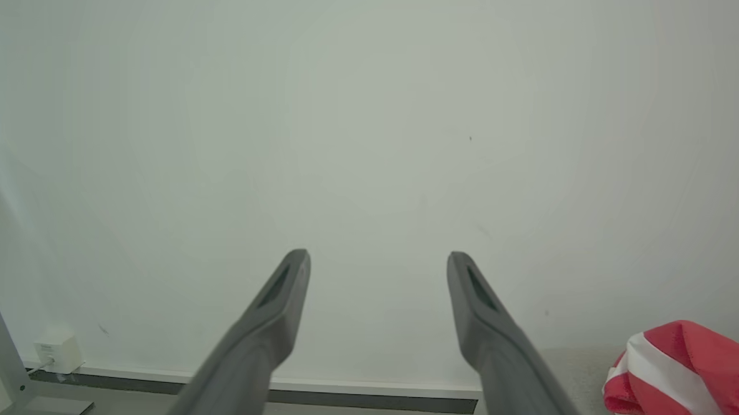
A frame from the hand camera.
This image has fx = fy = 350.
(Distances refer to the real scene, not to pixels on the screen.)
How far would I have to move to get from the spot at pixel x=491, y=129 to the spot at pixel x=397, y=8 in a straight line?
=> It comes to 9.6 inches.
I want to know how far the spot at pixel x=142, y=336 is from the camera.
=> 32.7 inches.
What is the direct line distance between the spot at pixel x=174, y=32 and the spot at pixel x=682, y=255?
=> Around 38.5 inches.
I want to know how far the spot at pixel x=174, y=32 is from the camera.
=> It's 25.4 inches away.
Can you tell if the spot at pixel x=491, y=129 is more than 12 inches away from the camera?
=> yes
camera to the spot at pixel x=397, y=8 distance pls
=> About 22.6 inches from the camera.
In this image, is the spot at pixel x=607, y=5 over 9 inches away from the camera?
=> yes
